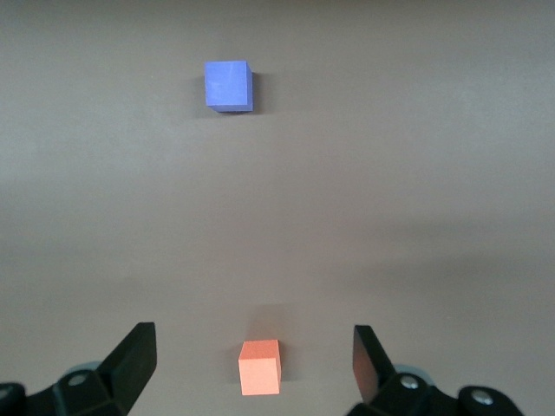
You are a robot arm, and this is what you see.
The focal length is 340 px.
The blue block at (228, 80) sideways from the fingers: how far? Answer in a sentence. The left/right gap between the gripper fingers and the blue block at (228, 80) measures 5.8 centimeters left.
If I'm looking through this camera, how far away is the orange block at (258, 359)? Answer in a sentence. Relative to the camera, the orange block at (258, 359) sits at a depth of 52.8 centimeters.
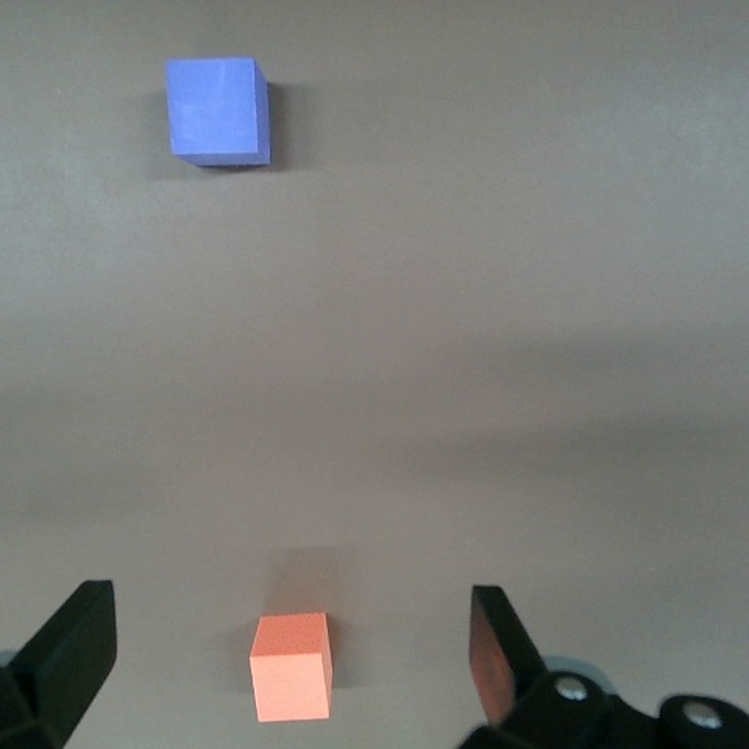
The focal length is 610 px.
The blue block at (217, 97) sideways from the fingers: how far? Answer in a sentence. The left/right gap between the gripper fingers and the blue block at (217, 97) measures 6.6 centimeters left.
If I'm looking through this camera, how far away is the orange block at (291, 651)? Answer in a sentence. Relative to the camera, the orange block at (291, 651) sits at a depth of 49.5 centimeters.
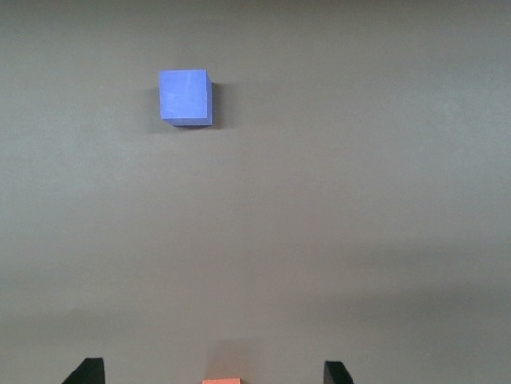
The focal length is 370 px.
The blue block sideways from the fingers: how far? Answer in a sentence. The left/right gap between the gripper fingers and the blue block measures 5.5 centimeters left.
If I'm looking through this camera, how far away is the blue block? Answer in a sentence. Relative to the camera, the blue block sits at a depth of 47.0 centimeters.
